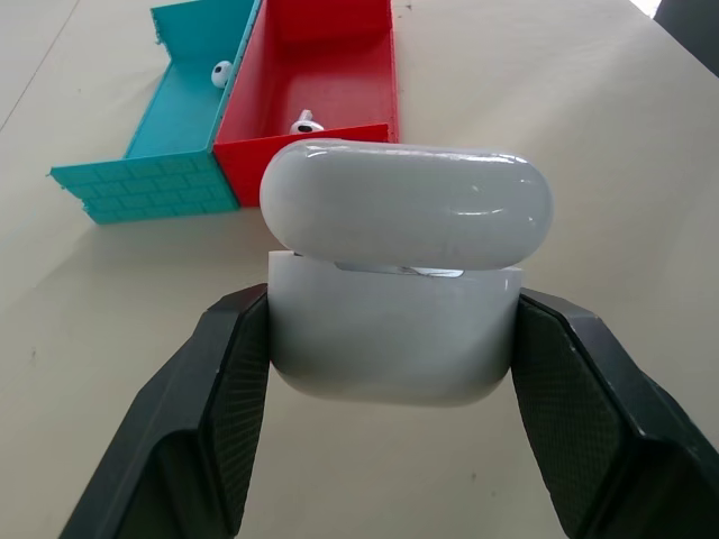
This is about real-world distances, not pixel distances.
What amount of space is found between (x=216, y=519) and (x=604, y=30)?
0.41 m

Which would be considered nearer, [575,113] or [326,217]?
[326,217]

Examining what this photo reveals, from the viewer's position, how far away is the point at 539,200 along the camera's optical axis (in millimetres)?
80

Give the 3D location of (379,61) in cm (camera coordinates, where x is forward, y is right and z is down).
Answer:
(34.1, 1.7, -16.2)

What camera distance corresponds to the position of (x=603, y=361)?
0.07 meters

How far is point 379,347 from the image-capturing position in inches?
3.37

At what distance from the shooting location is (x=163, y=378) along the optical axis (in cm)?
6.4

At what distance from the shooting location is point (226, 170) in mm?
248

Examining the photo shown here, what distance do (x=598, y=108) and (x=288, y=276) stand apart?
0.29 metres

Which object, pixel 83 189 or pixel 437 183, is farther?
pixel 83 189

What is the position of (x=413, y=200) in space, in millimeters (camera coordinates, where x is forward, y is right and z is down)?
(78, 10, -12)

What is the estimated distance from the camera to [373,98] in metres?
0.32

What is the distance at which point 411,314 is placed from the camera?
0.09 metres

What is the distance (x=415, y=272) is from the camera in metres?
0.09

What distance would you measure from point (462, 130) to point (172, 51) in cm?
27.2

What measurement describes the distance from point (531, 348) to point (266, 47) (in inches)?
12.58
